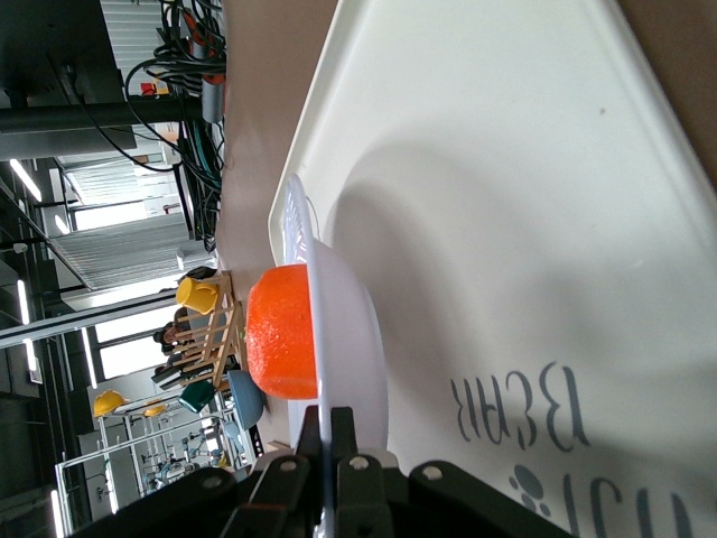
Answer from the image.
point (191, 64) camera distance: 22.8 inches
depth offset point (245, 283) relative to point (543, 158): 26.0 inches
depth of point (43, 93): 29.2 inches
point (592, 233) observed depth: 4.8 inches
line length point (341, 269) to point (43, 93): 32.6 inches
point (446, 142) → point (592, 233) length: 2.8 inches
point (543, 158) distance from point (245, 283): 28.1 inches
